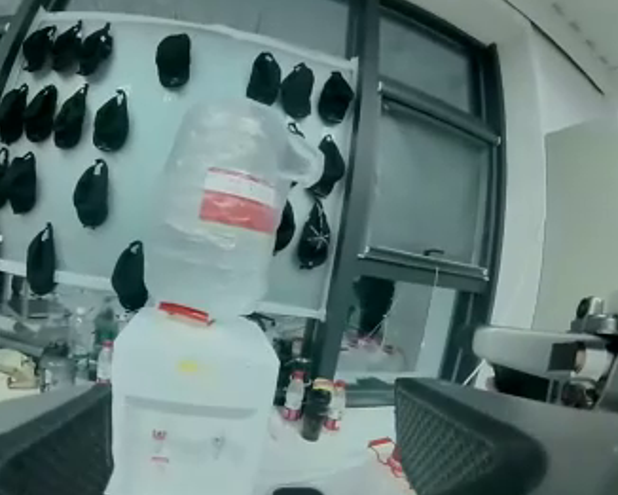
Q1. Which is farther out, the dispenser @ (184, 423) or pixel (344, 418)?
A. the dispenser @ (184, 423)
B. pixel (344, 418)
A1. B. pixel (344, 418)

